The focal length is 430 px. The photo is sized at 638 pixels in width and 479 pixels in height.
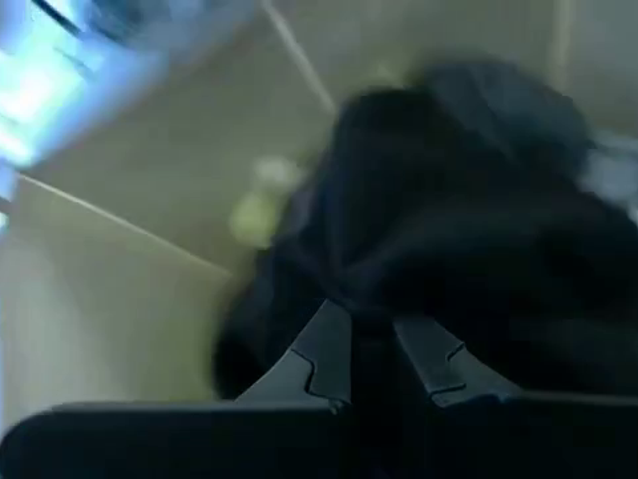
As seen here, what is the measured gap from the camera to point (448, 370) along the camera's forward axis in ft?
0.221

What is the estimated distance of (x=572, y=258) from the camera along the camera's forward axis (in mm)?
114

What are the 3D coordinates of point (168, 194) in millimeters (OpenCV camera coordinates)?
(-88, -26, 252)

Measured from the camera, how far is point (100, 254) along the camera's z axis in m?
0.246

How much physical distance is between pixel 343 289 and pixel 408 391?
4.4 centimetres

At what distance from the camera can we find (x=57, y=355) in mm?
202

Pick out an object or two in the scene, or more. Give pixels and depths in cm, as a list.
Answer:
- black garment [464,228]: 10.9 cm

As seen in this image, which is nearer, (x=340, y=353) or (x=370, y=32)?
(x=340, y=353)

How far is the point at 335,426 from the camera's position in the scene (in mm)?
35

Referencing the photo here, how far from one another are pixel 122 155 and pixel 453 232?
7.23 inches

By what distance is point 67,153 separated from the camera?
21.7 centimetres

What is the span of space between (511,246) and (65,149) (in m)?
0.211

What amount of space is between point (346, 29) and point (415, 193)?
11.5 centimetres

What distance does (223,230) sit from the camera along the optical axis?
0.287 metres

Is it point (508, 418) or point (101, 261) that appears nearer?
point (508, 418)

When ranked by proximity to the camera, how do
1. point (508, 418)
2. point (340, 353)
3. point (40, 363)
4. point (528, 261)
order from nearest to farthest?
point (508, 418) < point (340, 353) < point (528, 261) < point (40, 363)

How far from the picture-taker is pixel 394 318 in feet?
0.298

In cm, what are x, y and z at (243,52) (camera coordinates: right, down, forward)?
(-3.4, -8.5, 19.6)
